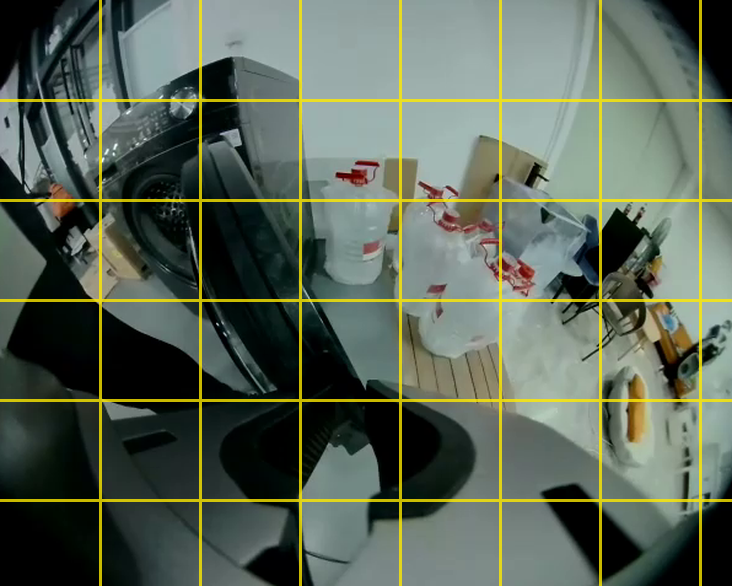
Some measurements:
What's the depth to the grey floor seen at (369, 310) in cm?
84.5 centimeters
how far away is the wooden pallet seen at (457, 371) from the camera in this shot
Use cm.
76.9 centimeters
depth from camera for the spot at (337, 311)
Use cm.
82.5 centimeters
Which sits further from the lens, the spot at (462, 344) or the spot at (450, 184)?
the spot at (450, 184)
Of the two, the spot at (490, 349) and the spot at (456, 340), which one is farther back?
the spot at (490, 349)
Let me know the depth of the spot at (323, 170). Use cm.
78.8 centimeters
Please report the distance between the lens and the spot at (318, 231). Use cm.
97.5 centimeters
